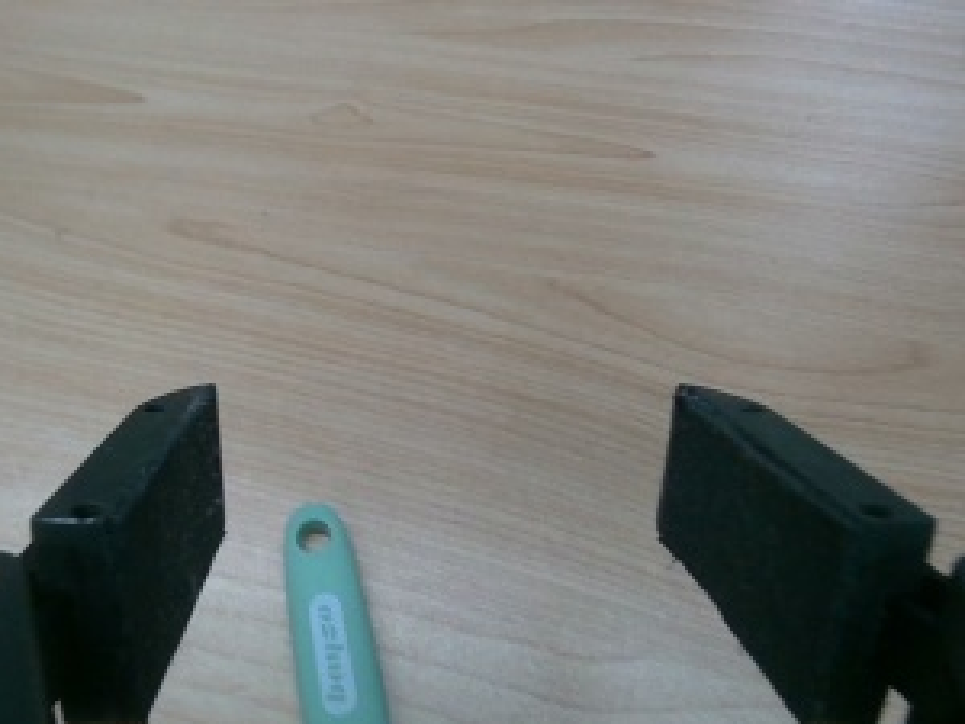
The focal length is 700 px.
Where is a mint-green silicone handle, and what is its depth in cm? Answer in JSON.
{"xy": [345, 715], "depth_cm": 13.8}
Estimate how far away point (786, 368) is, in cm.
18.0
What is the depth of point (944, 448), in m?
0.167
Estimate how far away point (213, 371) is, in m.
0.190
